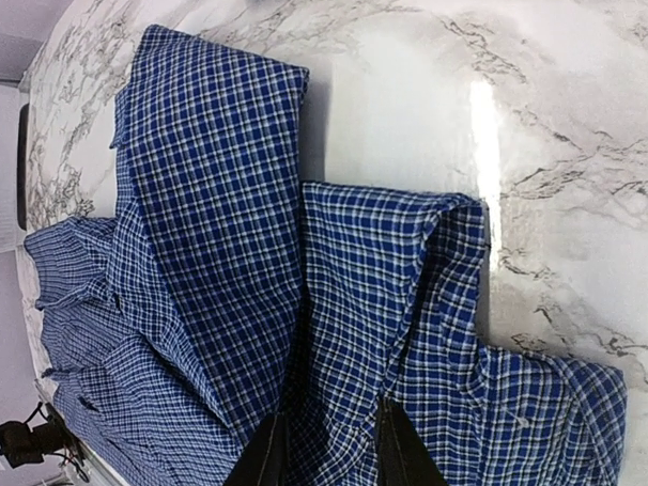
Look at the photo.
[request] Locate the shirt with one point.
[reply] x=220, y=149
